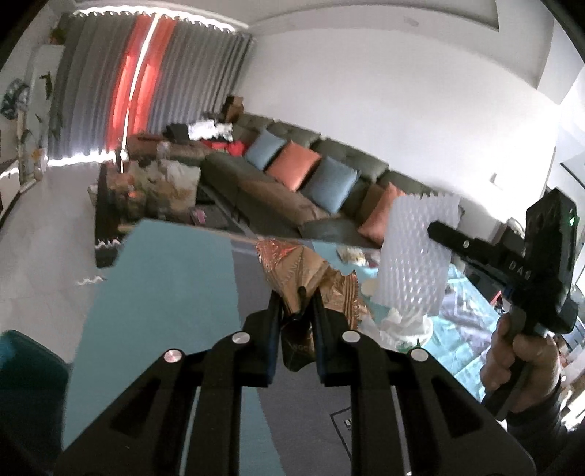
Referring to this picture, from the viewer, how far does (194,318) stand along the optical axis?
21.2 centimetres

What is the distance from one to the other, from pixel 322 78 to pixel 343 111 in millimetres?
581

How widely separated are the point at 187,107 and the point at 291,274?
3.76 meters

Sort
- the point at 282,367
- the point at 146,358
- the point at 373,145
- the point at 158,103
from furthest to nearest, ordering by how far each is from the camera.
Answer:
the point at 158,103
the point at 373,145
the point at 282,367
the point at 146,358

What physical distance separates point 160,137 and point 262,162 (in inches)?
56.39

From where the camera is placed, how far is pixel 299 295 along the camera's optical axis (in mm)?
106

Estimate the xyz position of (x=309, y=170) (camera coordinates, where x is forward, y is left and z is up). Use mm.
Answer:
(1822, -127, 568)

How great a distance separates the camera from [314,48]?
82.95 inches

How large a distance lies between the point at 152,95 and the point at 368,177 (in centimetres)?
317.2

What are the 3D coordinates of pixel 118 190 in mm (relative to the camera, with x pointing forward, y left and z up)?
(756, 783, 211)

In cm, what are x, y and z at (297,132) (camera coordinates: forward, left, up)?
(214.7, -3.6, 109.6)

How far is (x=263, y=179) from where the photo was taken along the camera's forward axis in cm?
179.7

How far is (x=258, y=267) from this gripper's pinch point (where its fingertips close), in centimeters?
19.7

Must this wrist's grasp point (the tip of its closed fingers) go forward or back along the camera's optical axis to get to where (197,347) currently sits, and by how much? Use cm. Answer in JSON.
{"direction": "forward", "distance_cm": 5.3}

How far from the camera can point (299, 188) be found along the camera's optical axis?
1.86 meters

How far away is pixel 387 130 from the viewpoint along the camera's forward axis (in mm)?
1784

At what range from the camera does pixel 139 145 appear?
1696 mm

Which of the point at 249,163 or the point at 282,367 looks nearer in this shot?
the point at 282,367

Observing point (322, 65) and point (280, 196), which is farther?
point (322, 65)

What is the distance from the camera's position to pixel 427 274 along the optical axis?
0.20 metres

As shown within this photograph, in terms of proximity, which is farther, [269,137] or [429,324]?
[269,137]

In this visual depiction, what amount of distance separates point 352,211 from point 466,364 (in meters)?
1.48

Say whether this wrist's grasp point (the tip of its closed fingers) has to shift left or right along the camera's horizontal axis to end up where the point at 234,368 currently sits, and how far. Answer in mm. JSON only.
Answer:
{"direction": "left", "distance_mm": 19}

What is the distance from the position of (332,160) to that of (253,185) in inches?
25.72

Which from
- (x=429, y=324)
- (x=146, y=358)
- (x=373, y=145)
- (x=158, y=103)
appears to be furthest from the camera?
(x=158, y=103)

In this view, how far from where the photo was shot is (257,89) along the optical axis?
282.3 cm

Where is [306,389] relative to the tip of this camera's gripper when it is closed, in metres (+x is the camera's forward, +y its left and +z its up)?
(0.052, -0.012, -0.111)
